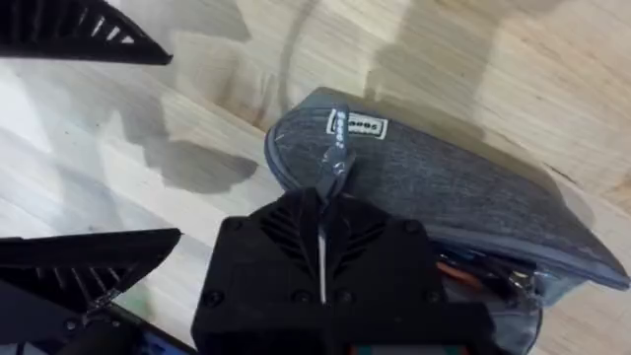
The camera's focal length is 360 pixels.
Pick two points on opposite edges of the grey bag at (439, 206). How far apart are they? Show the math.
True span ~ 22.5 cm
Opposite edges: (300, 104), (561, 296)
Span in pixels = sqrt((561 - 300)**2 + (296 - 104)**2) = 324 px
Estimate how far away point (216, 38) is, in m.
0.27
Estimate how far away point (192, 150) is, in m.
0.31
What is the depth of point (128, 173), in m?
0.34
